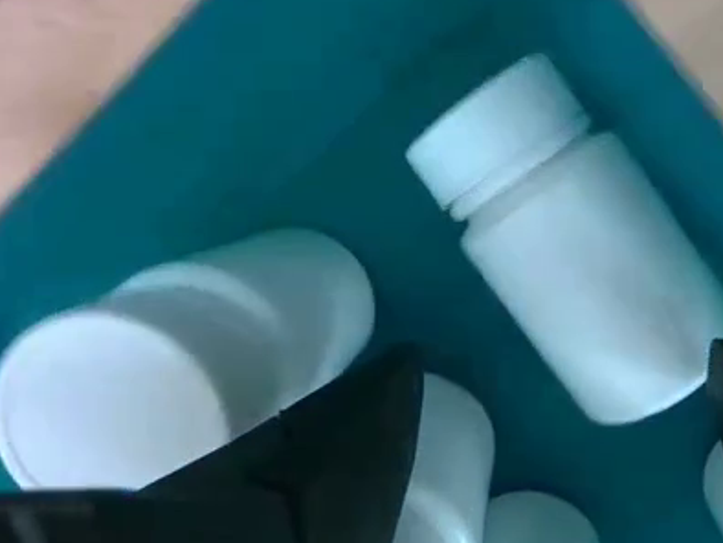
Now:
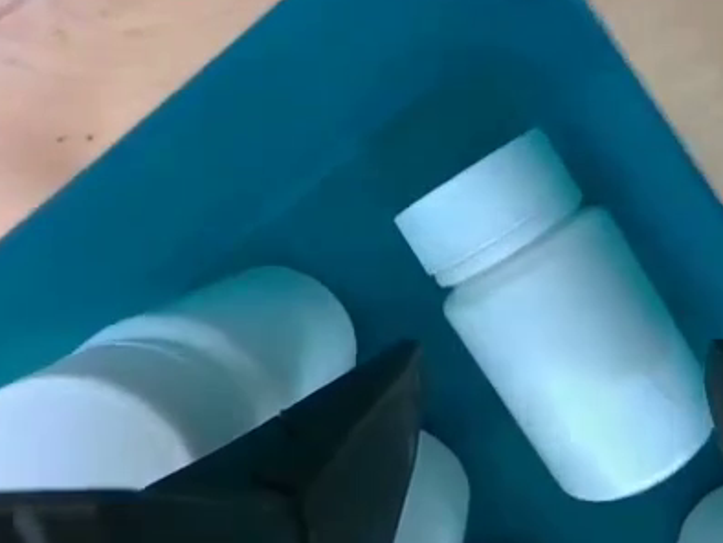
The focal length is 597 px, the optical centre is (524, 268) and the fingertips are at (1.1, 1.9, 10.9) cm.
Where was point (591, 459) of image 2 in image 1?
[611, 383]
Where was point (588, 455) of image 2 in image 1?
[607, 380]
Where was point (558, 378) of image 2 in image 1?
[575, 302]
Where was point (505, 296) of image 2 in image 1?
[517, 221]
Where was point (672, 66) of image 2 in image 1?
out of view
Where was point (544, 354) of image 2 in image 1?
[558, 276]
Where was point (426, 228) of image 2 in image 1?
[436, 155]
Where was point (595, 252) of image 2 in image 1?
[605, 175]
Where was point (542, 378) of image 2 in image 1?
[557, 304]
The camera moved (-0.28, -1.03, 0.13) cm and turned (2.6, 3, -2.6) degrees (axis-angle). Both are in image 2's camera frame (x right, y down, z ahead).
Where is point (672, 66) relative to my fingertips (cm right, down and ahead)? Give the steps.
Match in image 1: out of view, so can't triangulate
Estimated depth ≈ 14.1 cm
Right of the camera = (x − centre x) × depth / focal length = (672 − 524) × 14.1 / 597 = 3.5 cm
Down from the camera = (y − centre y) × depth / focal length = (66 − 268) × 14.1 / 597 = -4.8 cm
From the fingertips = (right, down, depth) − fingertips = (3.5, -4.8, 14.1) − (1.1, 1.9, 10.9) = (2.4, -6.7, 3.2) cm
Between the fingers? no
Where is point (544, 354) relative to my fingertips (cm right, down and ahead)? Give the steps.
Match in image 1: (558, 276)
Lens distortion: small
Corrected for the turn = (558, 276) rotated by (-2.6, -3, 2.6) degrees = (526, 304)
Parallax in y = 304 − 354 = -50 px
Pixels from centre = 304 − 268 = 36 px
Depth = (focal length × move down − pixels from centre × move ahead) / parallax = (597 × (-1.03) − 36 × 0.13) / (-50) = (-614.91 − 4.68) / (-50) = -619.59 / (-50) = 12.4 cm
Right of the camera = (x − centre x) × depth / focal length = (544 − 524) × 12.4 / 597 = 0.4 cm
Down from the camera = (y − centre y) × depth / focal length = (354 − 268) × 12.4 / 597 = 1.8 cm
From the fingertips = (right, down, depth) − fingertips = (0.4, 1.8, 12.4) − (1.1, 1.9, 10.9) = (-0.7, -0.1, 1.5) cm
Between the fingers? maybe
